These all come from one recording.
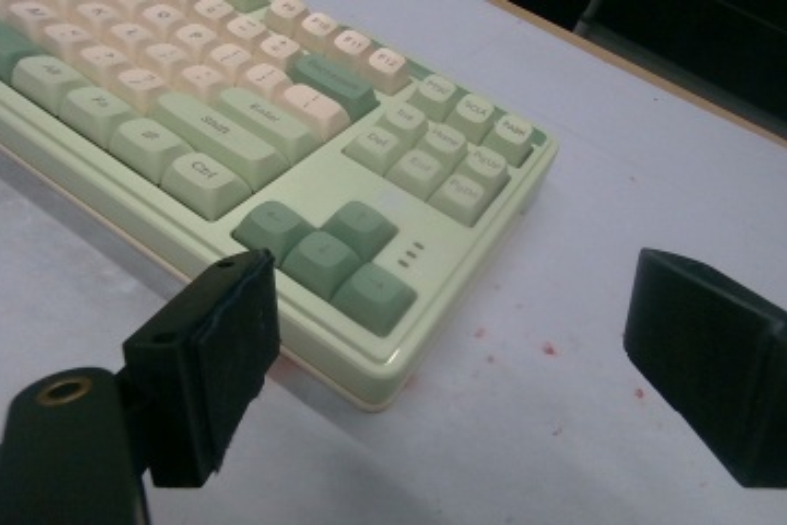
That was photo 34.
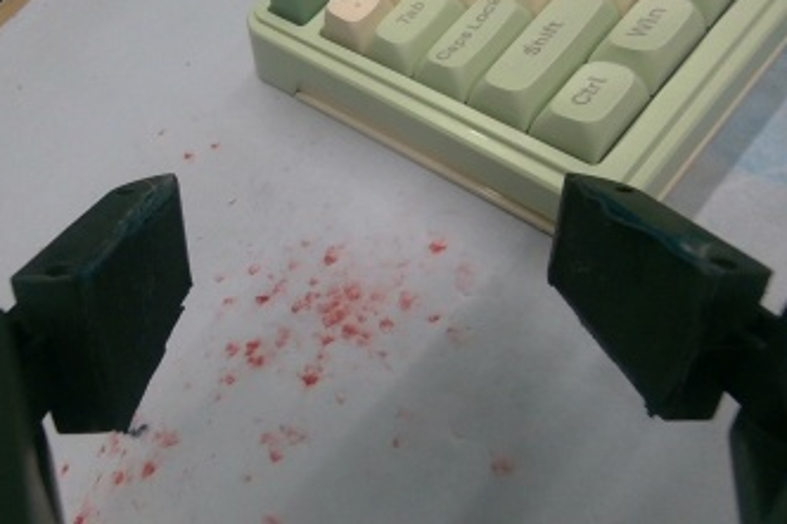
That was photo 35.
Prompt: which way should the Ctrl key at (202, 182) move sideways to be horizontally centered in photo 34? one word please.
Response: right

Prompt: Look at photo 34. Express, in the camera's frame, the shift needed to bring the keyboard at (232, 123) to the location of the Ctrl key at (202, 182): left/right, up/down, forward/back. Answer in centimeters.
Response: left by 0.1 cm, down by 2.5 cm and back by 2.2 cm

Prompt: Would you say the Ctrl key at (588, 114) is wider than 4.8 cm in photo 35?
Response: no

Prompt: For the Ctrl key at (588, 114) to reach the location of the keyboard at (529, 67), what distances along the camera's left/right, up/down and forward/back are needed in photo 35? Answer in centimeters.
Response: left by 0.9 cm, up by 1.4 cm and forward by 1.1 cm

